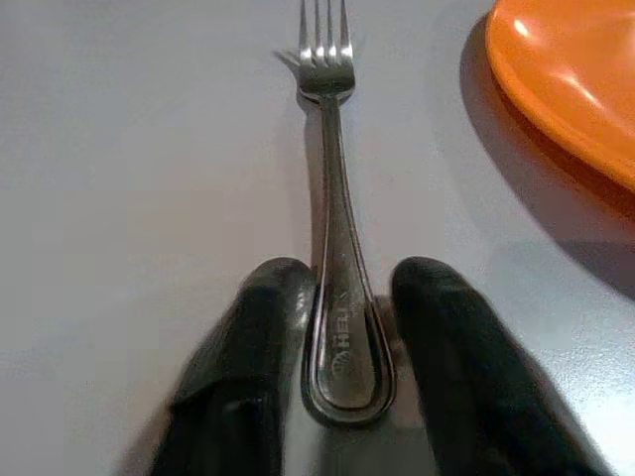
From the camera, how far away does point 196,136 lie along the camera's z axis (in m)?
0.150

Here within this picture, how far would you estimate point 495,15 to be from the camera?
0.170 m

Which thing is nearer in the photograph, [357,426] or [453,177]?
[357,426]

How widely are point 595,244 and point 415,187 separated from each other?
55mm

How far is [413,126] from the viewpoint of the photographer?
0.485 feet

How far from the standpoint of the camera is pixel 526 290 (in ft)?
0.361

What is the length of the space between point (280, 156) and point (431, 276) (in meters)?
0.075

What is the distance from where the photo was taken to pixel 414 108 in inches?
6.05

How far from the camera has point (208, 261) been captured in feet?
0.388

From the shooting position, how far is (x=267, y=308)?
0.258 feet

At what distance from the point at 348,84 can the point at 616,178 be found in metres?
0.097

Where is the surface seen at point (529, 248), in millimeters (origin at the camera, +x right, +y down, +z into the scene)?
(61, 3, 117)

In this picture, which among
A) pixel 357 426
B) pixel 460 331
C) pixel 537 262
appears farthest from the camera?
pixel 537 262

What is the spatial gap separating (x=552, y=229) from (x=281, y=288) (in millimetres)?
86

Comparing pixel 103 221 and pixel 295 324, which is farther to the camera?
pixel 103 221

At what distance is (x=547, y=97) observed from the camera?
0.149 metres

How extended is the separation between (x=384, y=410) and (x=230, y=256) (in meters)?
0.060

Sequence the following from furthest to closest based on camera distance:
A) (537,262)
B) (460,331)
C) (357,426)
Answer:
1. (537,262)
2. (357,426)
3. (460,331)

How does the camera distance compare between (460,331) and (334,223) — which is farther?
(334,223)

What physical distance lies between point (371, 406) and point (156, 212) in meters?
0.090

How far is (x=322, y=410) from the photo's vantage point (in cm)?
9.4

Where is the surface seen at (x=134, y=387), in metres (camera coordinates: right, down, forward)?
(-0.046, 0.037, 0.098)

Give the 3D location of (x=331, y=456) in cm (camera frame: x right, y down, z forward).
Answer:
(0.3, 4.8, 8.8)
